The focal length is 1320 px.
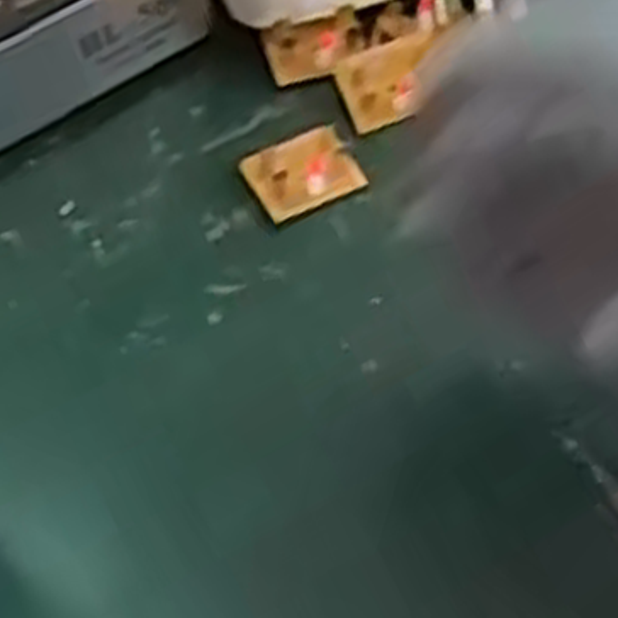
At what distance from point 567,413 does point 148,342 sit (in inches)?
4.60

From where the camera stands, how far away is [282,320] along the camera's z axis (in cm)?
37.5

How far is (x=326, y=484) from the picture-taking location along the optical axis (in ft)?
1.256

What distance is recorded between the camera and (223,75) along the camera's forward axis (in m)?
0.418

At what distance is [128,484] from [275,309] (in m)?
0.066

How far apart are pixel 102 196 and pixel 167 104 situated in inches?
1.49

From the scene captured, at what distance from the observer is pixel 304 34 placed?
416 mm

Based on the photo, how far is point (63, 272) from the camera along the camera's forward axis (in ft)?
1.262

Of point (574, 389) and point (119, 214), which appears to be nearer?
point (574, 389)

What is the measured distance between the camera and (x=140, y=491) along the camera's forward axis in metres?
0.379

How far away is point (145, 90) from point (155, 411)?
0.347 feet

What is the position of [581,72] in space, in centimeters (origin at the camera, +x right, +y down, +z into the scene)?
(5.2, -4.5, 26.3)

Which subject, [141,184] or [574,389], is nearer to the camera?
[574,389]

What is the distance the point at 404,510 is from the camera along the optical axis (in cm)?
38.3

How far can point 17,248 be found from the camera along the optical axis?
38.8 cm

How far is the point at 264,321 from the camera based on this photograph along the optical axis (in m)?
0.374

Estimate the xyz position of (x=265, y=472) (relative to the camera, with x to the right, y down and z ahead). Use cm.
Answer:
(-1.3, 4.8, 38.2)

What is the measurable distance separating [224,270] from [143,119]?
0.062 meters

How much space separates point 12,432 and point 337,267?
10.3 centimetres

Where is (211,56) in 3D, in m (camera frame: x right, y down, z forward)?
(-0.031, -0.078, 0.419)

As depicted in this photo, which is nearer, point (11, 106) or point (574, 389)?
point (574, 389)
